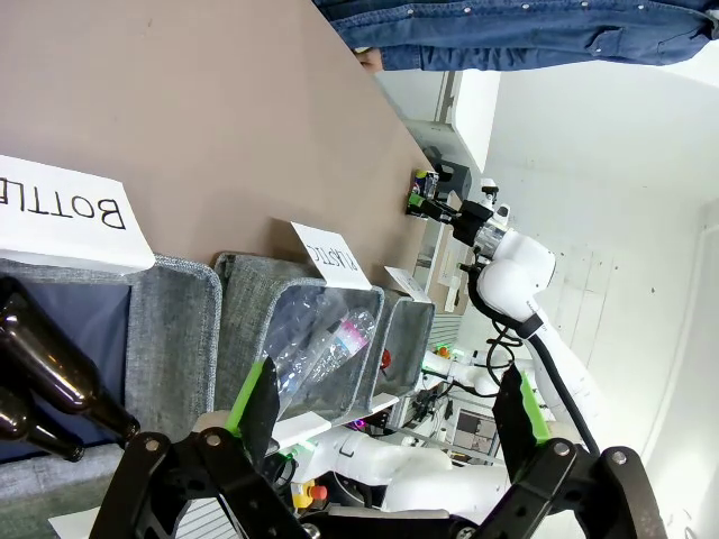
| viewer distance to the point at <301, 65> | 48cm |
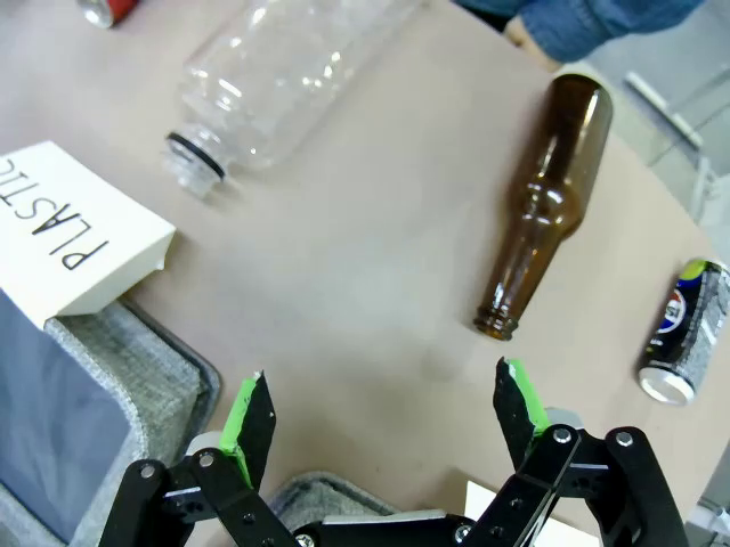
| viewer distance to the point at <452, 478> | 25cm |
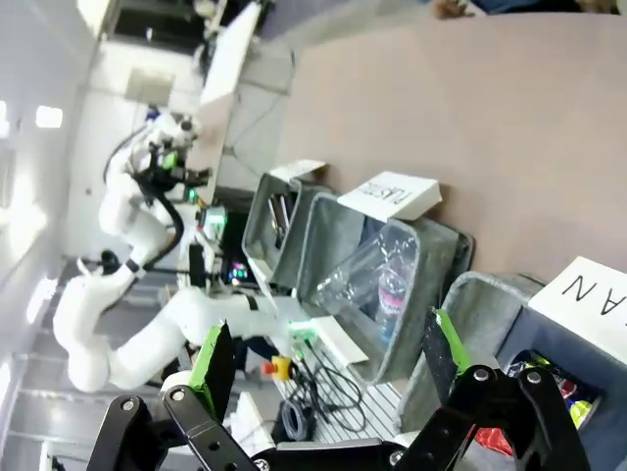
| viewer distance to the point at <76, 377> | 71cm |
